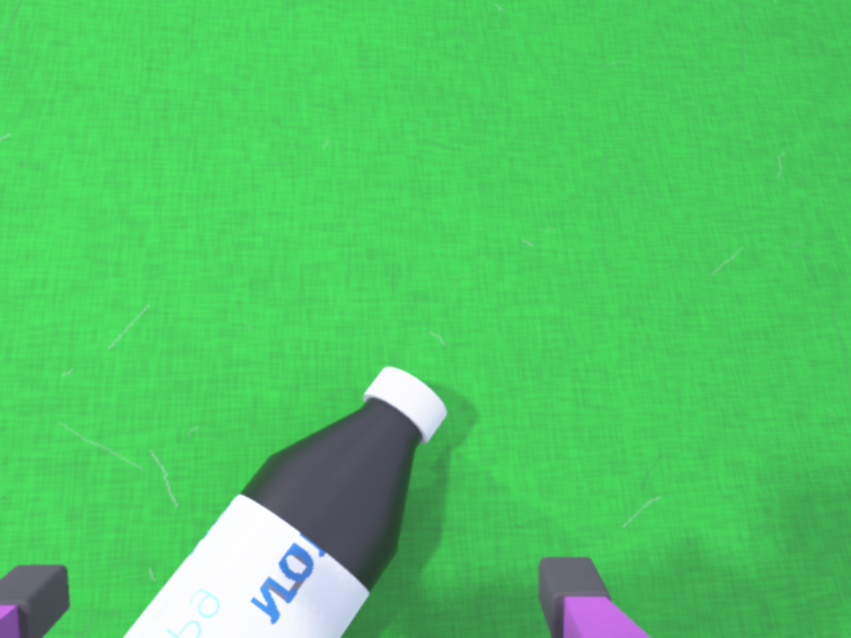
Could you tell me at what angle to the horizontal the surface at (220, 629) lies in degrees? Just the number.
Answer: 7
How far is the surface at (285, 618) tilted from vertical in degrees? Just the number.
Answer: 68
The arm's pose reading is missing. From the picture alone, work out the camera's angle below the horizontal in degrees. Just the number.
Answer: 66
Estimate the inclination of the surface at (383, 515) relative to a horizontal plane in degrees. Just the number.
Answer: 47
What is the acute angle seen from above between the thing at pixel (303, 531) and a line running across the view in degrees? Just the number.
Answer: 56
